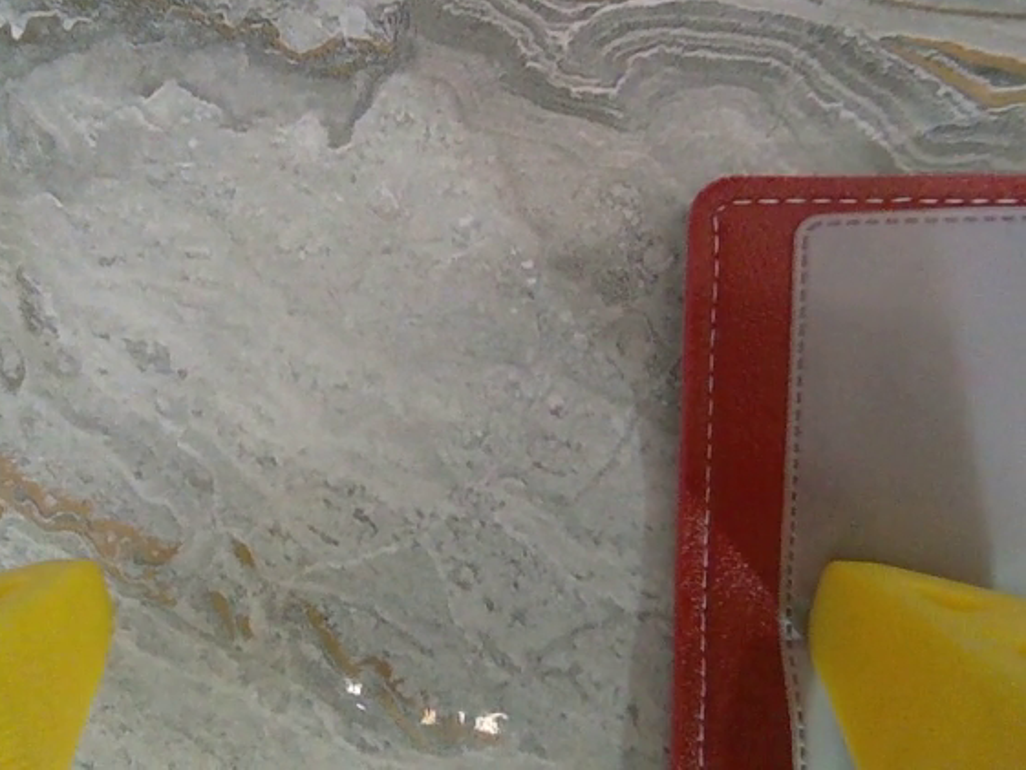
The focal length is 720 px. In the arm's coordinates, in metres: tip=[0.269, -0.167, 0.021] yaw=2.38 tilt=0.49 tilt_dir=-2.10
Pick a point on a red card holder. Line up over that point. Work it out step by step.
Red card holder: at (736, 716)
Going straight down, the gripper lands at: (468, 580)
Gap right in the picture ≈ 0.036 m
Gap up in the picture ≈ -0.016 m
Picture right, in the arm's axes = (cos(yaw), sin(yaw)) = (cos(2.38), sin(2.38)) = (-0.724, 0.690)
Picture up, in the arm's axes = (-sin(yaw), cos(yaw)) = (-0.690, -0.724)
Move = gap right × picture right + gap up × picture up = 0.036 × (-0.724, 0.690) + (-0.016) × (-0.690, -0.724) = (-0.015, 0.036) m
Goal = tip + move = (0.269, -0.167) + (-0.015, 0.036) = (0.254, -0.131) m
Distance to move = √((-0.015)² + 0.036²) = 0.039 m
Lined up already (within 0.02 m)? 0.039 ≥ 0.02, so no
